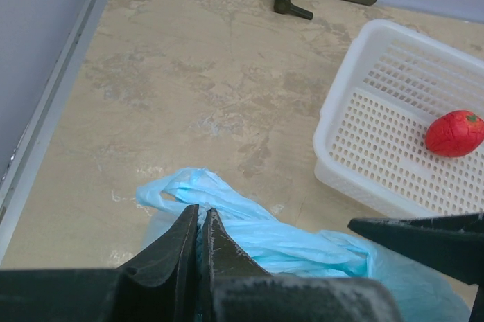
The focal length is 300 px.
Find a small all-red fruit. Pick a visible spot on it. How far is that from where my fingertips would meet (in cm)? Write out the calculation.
Where the fingertips would meet: pixel (202, 213), depth: about 14.8 cm
Small all-red fruit: pixel (457, 131), depth: about 40.7 cm
Forward = object depth - fingertip depth = 40.7 - 14.8 = 25.9 cm
Right of the fingertips: about 33.9 cm
Down from the fingertips: about -7.1 cm
Straight-line distance = sqrt(forward^2 + right^2 + down^2) = sqrt(25.9^2 + 33.9^2 + (-7.1)^2) = 43.2 cm
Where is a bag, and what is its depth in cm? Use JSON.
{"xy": [302, 253], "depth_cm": 15.6}
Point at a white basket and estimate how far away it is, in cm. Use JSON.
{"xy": [408, 80], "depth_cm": 45.2}
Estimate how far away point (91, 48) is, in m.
0.477
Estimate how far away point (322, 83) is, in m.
0.496
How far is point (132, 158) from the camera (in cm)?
41.0
